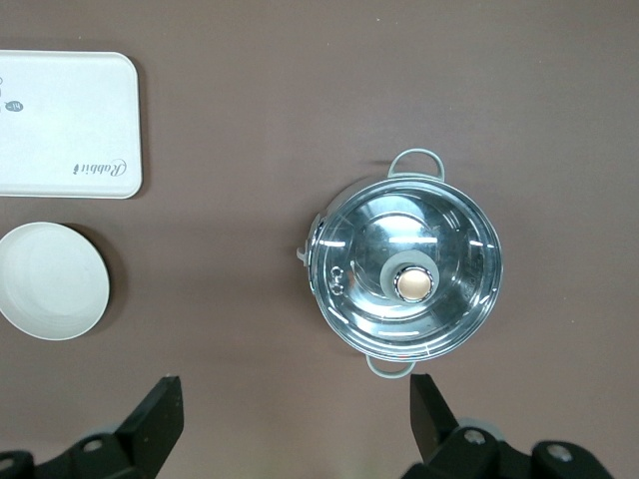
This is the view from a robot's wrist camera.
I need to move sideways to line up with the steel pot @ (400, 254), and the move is 4.3 inches to the right.
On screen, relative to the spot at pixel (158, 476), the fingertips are higher.
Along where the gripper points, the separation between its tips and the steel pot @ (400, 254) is 11.9 inches.
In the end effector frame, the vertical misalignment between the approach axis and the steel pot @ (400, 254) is 0.3 inches up.
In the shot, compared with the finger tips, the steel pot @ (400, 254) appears higher.
